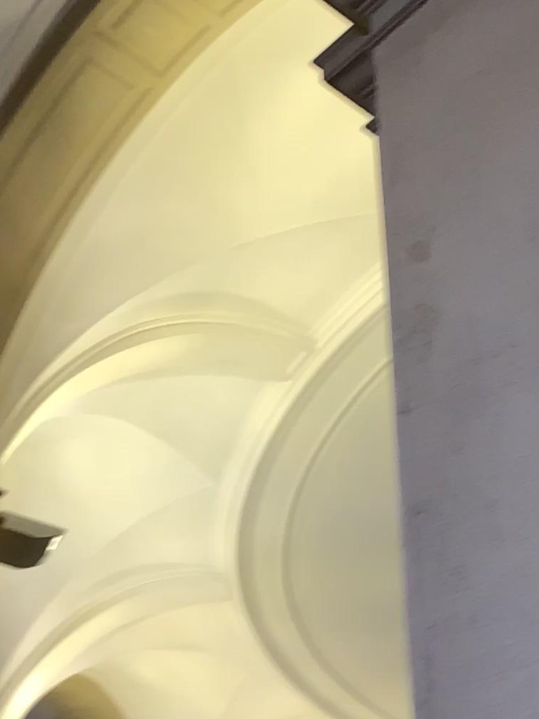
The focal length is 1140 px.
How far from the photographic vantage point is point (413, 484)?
1.83m

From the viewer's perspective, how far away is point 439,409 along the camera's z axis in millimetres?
1869

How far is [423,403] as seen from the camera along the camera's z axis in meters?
1.90

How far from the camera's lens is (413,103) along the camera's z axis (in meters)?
2.35

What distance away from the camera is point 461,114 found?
2179 mm

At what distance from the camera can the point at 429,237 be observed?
2084 millimetres

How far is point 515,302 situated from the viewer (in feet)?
5.97

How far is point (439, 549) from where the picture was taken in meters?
1.74
